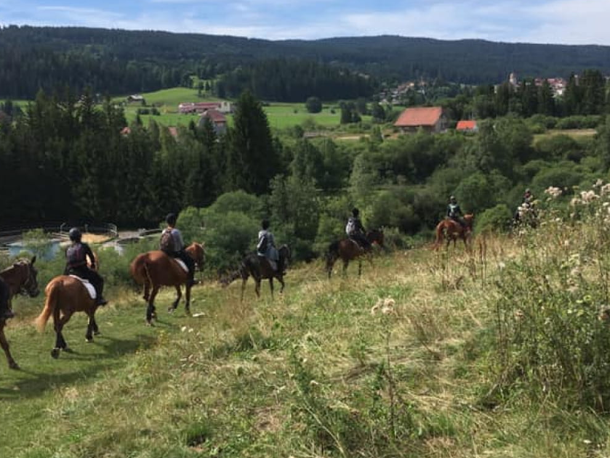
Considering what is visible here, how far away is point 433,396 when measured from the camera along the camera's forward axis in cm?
570

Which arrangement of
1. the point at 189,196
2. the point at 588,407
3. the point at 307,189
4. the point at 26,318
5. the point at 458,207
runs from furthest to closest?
the point at 189,196 > the point at 307,189 > the point at 458,207 > the point at 26,318 > the point at 588,407

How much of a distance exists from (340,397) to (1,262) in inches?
1204

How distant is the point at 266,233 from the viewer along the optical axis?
18178 mm

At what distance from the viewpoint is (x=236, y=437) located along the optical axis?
19.2 feet

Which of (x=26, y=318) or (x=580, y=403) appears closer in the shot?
(x=580, y=403)

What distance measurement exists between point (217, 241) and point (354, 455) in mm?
31314

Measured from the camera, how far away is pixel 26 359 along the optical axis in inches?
476

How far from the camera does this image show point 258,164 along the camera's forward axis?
68.3 m

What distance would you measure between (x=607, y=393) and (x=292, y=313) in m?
5.73

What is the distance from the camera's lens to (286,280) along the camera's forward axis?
889 inches

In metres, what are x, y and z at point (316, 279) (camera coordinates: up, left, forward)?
(-1.44, -0.34, 18.38)

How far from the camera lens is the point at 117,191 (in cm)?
6939

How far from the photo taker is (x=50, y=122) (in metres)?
78.1

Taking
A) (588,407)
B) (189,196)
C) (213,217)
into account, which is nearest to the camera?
(588,407)

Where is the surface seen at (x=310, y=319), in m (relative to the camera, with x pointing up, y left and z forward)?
(-1.30, -0.08, 9.31)

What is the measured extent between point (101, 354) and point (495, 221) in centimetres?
2526

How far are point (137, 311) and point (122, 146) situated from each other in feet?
188

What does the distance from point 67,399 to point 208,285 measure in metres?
13.7

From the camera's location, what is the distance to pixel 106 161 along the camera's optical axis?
7033 centimetres

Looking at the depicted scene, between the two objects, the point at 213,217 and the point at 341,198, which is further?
the point at 341,198

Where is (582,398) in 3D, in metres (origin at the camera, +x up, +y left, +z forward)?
(-1.34, -2.20, 5.09)

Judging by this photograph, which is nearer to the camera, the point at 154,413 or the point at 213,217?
the point at 154,413
